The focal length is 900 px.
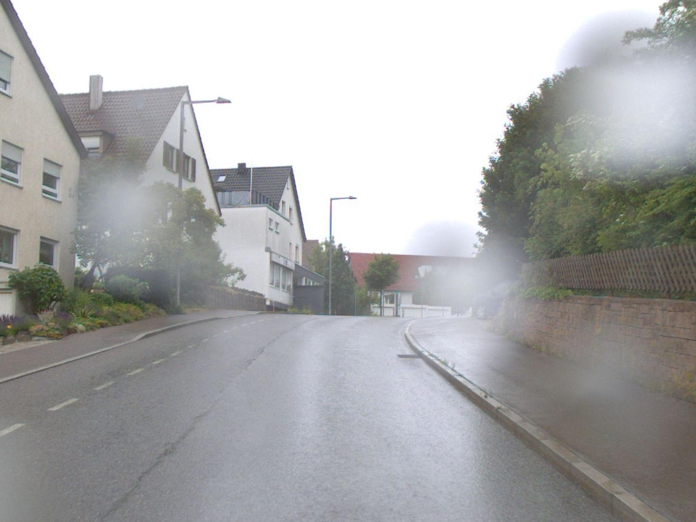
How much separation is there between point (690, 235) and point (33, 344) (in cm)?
1386

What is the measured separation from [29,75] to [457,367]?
2072cm

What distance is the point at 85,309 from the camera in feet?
82.3

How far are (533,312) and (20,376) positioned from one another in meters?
11.5

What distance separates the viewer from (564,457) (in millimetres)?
7861

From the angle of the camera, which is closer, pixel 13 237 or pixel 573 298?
pixel 573 298

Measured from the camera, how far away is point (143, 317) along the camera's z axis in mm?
28753

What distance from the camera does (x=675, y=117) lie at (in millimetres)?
12880

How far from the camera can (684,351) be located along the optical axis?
1148 centimetres

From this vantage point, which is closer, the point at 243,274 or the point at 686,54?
the point at 686,54

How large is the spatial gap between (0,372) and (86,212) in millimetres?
19455

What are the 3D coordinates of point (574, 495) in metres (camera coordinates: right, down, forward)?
(1.76, 1.73, 6.95)

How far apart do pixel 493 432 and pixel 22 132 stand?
24333 millimetres

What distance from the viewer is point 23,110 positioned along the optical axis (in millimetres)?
29844

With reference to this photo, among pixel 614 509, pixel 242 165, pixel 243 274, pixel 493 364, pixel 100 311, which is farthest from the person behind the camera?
pixel 242 165

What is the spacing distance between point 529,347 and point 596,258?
4.95 metres

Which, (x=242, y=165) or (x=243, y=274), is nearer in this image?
(x=243, y=274)

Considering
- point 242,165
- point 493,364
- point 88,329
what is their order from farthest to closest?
1. point 242,165
2. point 88,329
3. point 493,364

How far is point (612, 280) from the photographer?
14.7 metres

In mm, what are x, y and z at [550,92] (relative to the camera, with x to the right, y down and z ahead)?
(8741, -6937, 39095)

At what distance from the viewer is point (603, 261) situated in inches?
600

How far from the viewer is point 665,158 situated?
13413 millimetres

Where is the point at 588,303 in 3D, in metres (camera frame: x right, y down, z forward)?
(4.26, 0.73, 15.89)
